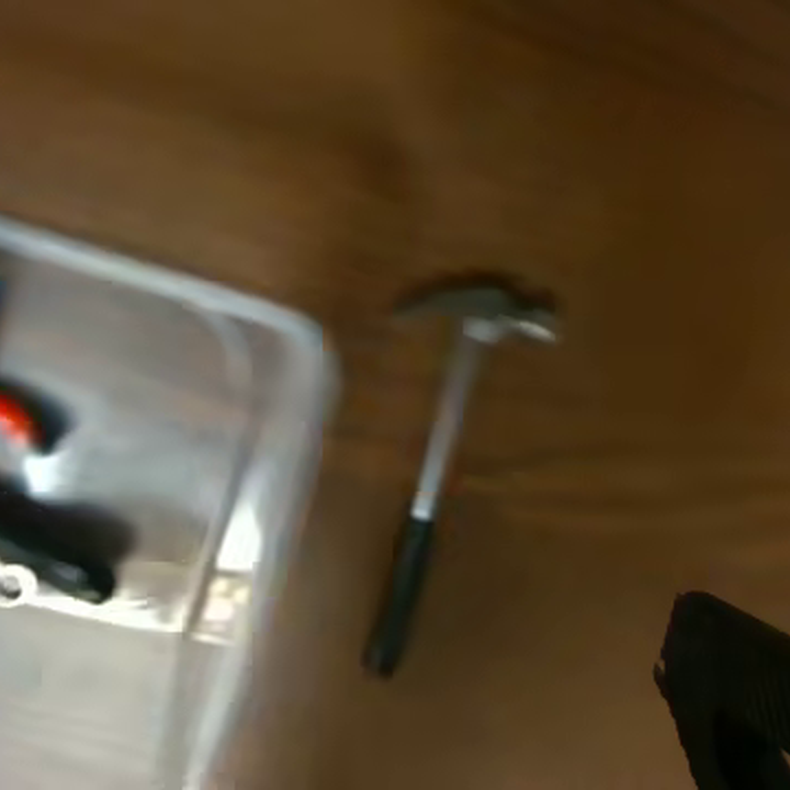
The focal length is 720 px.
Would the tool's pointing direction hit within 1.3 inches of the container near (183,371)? no
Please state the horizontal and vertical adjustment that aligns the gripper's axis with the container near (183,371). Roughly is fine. 2 inches to the left, 2 inches down
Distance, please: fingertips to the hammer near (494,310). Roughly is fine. approximately 8 inches
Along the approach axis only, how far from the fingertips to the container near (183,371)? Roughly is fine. approximately 8 inches
